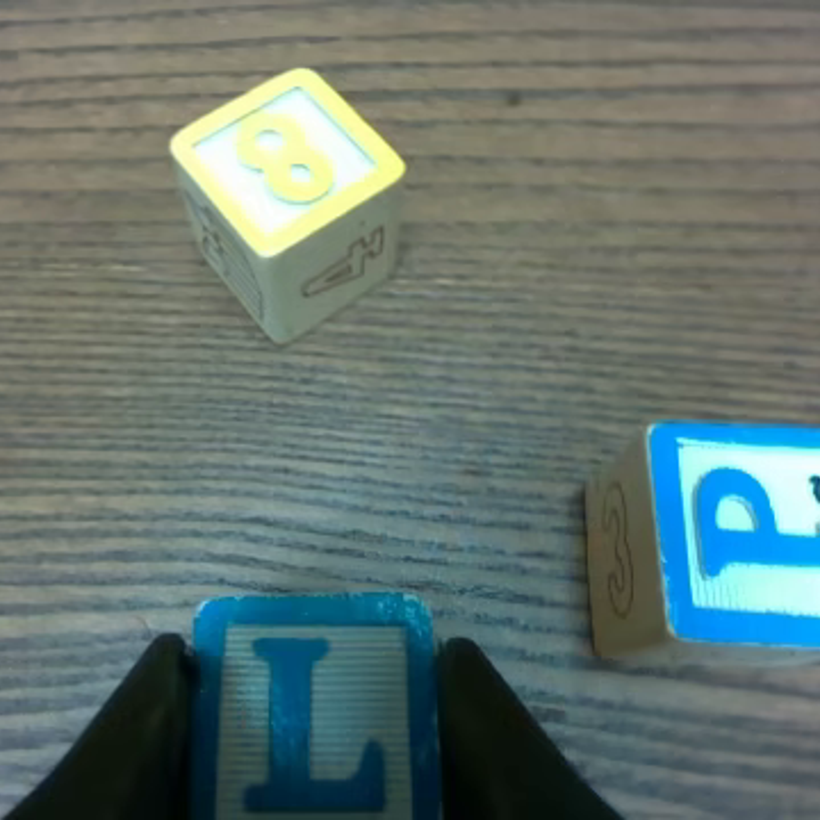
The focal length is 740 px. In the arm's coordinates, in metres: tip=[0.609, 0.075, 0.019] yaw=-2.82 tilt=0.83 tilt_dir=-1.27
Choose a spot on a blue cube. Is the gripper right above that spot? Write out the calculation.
Blue cube: pixel (313, 743)
Spot straight below the gripper: (337, 678)
Gap right in the picture ~ -0.003 m
Gap up in the picture ~ -0.007 m
Picture right, in the arm's axes = (cos(yaw), sin(yaw)) = (cos(-2.82), sin(-2.82)) = (-0.949, -0.316)
Picture up, in the arm's axes = (-sin(yaw), cos(yaw)) = (0.316, -0.949)
Move = gap right * picture right + gap up * picture up = -0.003 * (-0.949, -0.316) + (-0.007) * (0.316, -0.949) = (0.001, 0.008) m
Target = tip + move = (0.609, 0.075) + (0.001, 0.008) = (0.610, 0.083) m
Length of the move = sqrt(0.001**2 + 0.008**2) = 0.008 m
Lined up (within 0.02 m)? 0.008 < 0.02, so yes
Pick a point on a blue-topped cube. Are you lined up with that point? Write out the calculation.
Blue-topped cube: pixel (739, 566)
Spot straight below the gripper: (337, 678)
Gap right in the picture ~ 0.052 m
Gap up in the picture ~ 0.013 m
Picture right, in the arm's axes = (cos(yaw), sin(yaw)) = (cos(-2.82), sin(-2.82)) = (-0.949, -0.316)
Picture up, in the arm's axes = (-sin(yaw), cos(yaw)) = (0.316, -0.949)
Move = gap right * picture right + gap up * picture up = 0.052 * (-0.949, -0.316) + 0.013 * (0.316, -0.949) = (-0.045, -0.029) m
Target = tip + move = (0.609, 0.075) + (-0.045, -0.029) = (0.564, 0.046) m
Length of the move = sqrt((-0.045)**2 + (-0.029)**2) = 0.054 m
Lined up (within 0.02 m)? 0.054 >= 0.02, so no
